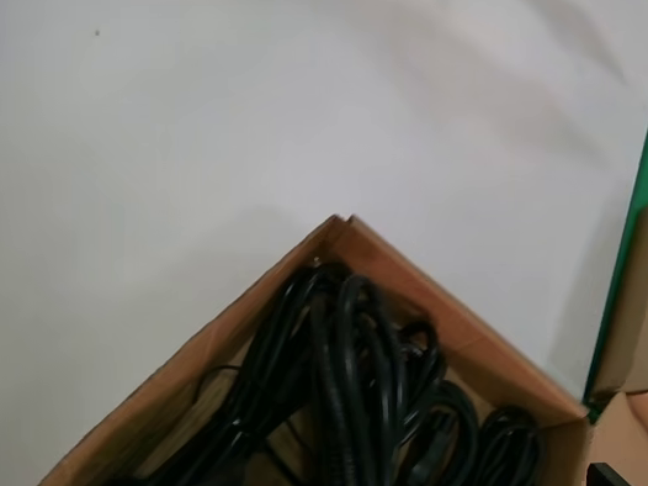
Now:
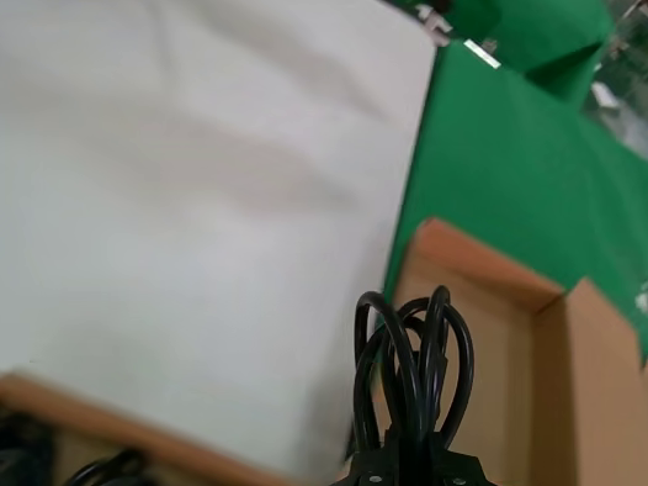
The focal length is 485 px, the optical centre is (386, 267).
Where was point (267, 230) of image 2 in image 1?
[521, 164]
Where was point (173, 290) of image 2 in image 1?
[442, 198]
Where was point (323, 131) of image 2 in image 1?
[570, 80]
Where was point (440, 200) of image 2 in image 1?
out of view
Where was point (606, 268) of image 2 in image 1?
out of view
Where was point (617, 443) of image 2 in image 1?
out of view
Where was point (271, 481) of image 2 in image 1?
[557, 397]
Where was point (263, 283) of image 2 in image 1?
[516, 213]
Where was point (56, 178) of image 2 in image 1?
[352, 70]
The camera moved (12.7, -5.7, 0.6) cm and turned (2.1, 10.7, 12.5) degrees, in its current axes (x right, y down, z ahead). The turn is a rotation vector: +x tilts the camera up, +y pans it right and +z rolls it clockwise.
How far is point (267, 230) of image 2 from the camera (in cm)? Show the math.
In image 1: (521, 164)
Lens distortion: small
Corrected for the turn = (521, 164) rotated by (-2.1, -10.7, -12.5) degrees = (405, 169)
Disparity in x = 405 - 267 = 138 px
Pixels from centre = 405 - 386 = 19 px
Depth = (focal length * move right - pixels from centre * move ahead) / disparity = (485 * 12.7 - 19 * 0.6) / 138 = (6159.5 - 11.4) / 138 = 6148.1 / 138 = 44.6 cm
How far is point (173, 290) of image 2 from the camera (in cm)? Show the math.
In image 1: (442, 198)
Lens distortion: small
Corrected for the turn = (442, 198) rotated by (-2.1, -10.7, -12.5) degrees = (338, 215)
Disparity in x = 338 - 173 = 165 px
Pixels from centre = 338 - 386 = -48 px
Depth = (focal length * move right - pixels from centre * move ahead) / disparity = (485 * 12.7 - (-48) * 0.6) / 165 = (6159.5 - (-28.8)) / 165 = 6188.3 / 165 = 37.5 cm
